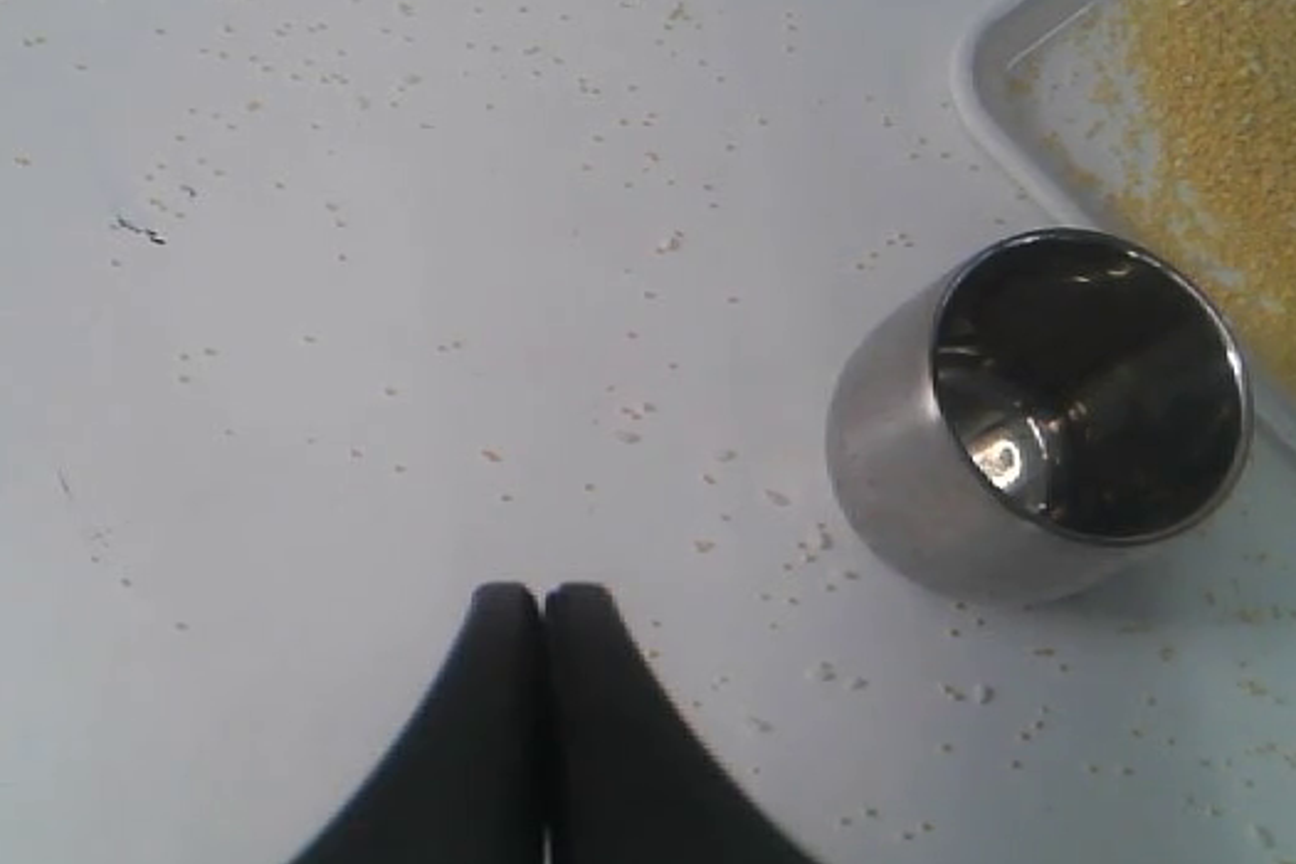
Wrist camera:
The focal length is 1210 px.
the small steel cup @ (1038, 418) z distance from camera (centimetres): 31.2
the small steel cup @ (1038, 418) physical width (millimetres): 94
